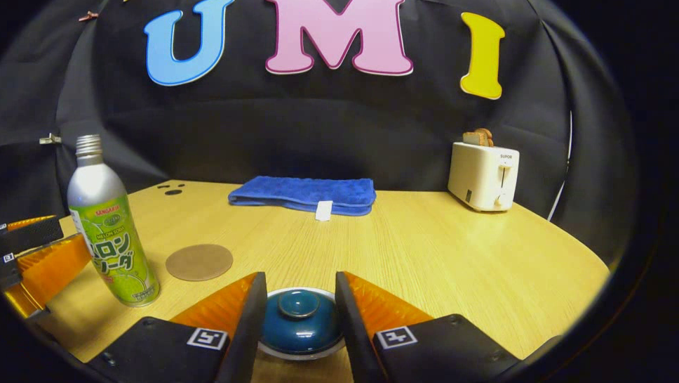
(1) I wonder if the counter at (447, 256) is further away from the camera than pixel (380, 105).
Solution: No
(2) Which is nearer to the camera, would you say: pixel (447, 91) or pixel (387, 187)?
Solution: Pixel (447, 91)
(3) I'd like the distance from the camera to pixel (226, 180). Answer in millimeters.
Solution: 667 mm
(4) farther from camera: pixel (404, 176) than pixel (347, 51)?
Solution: Yes
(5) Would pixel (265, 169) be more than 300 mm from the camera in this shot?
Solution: Yes
